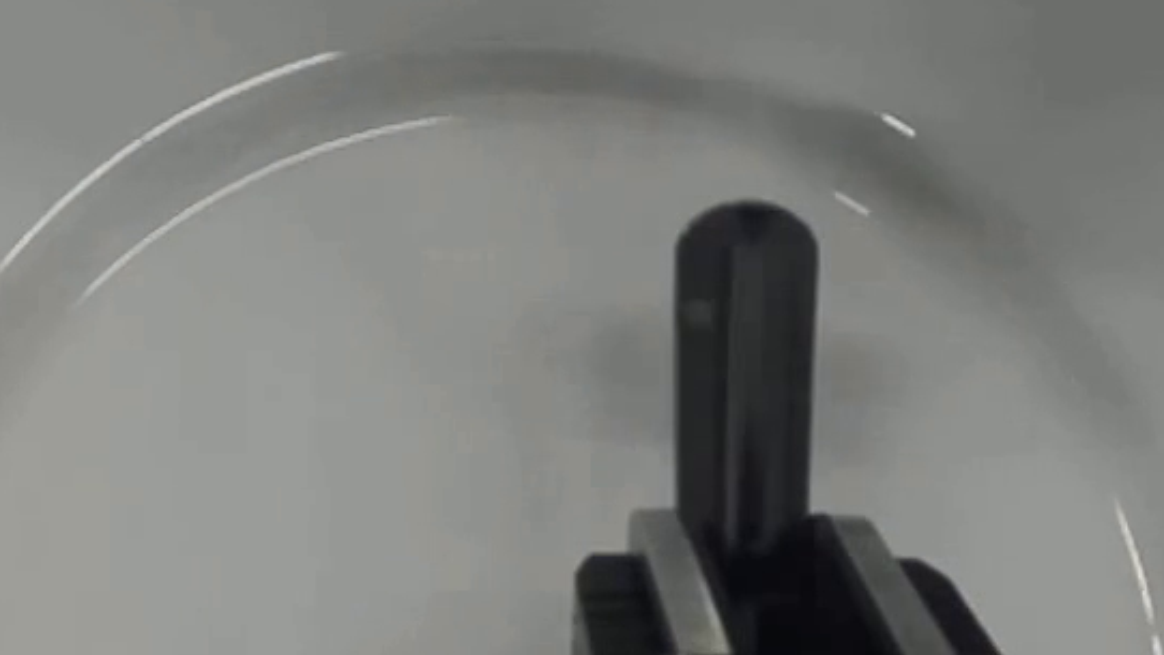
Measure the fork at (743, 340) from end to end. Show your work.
Actual size ≈ 3.9 cm
Opposite edges: (737, 551), (748, 201)
Size in the image = √((748 - 737)² + (551 - 201)²) = 350 px
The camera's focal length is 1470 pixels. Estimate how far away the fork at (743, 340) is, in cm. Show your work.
Distance = focal length × actual size / size in the image = 1470 × 3.9 / 350 = 16.4 cm
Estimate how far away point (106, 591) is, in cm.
20.6
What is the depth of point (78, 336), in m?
0.198
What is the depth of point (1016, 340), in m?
0.190
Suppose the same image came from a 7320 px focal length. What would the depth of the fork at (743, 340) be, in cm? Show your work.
Distance = focal length × actual size / size in the image = 7320 × 3.9 / 350 = 81.6 cm
